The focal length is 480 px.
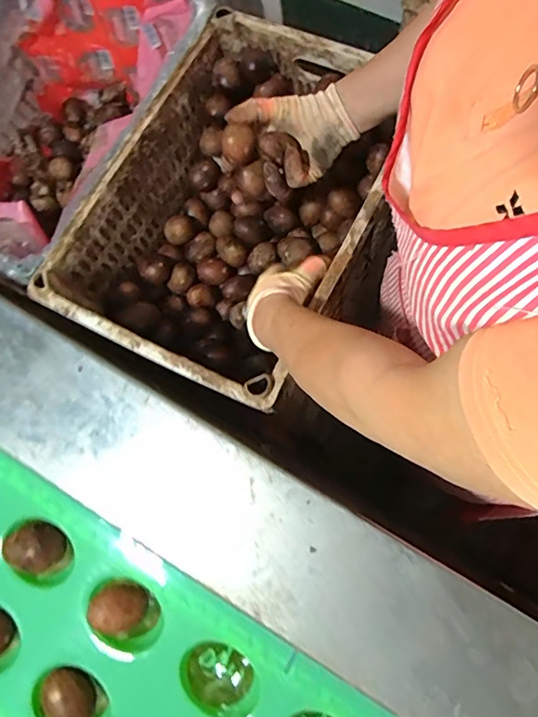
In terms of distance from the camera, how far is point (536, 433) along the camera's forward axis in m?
0.178

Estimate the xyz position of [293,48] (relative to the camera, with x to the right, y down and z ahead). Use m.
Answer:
(0.032, -0.394, 0.585)

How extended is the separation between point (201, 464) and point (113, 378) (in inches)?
4.66

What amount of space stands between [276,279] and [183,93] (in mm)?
292

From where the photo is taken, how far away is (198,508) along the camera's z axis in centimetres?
45.1

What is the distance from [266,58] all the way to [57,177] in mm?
373

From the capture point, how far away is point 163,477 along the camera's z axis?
1.517 feet

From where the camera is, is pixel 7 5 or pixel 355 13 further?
pixel 355 13

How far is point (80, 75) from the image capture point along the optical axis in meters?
0.754

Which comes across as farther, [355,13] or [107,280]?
[355,13]

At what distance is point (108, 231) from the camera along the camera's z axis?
610 millimetres

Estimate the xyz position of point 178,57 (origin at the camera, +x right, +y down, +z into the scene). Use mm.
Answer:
(-111, -377, 589)

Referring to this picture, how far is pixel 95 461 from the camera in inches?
18.56

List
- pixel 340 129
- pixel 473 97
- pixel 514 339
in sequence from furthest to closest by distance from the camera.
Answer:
pixel 340 129 → pixel 473 97 → pixel 514 339

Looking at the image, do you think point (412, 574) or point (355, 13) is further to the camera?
point (355, 13)

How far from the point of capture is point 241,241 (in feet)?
2.232

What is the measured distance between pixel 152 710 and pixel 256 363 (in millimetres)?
353

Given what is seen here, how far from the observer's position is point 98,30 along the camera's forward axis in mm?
728

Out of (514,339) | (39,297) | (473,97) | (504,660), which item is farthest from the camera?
(39,297)

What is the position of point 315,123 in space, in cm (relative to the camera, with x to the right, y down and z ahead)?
(5.0, -25.1, 49.6)

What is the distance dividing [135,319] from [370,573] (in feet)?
1.308

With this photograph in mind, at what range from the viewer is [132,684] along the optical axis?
17.64 inches

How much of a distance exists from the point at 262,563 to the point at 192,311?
350mm
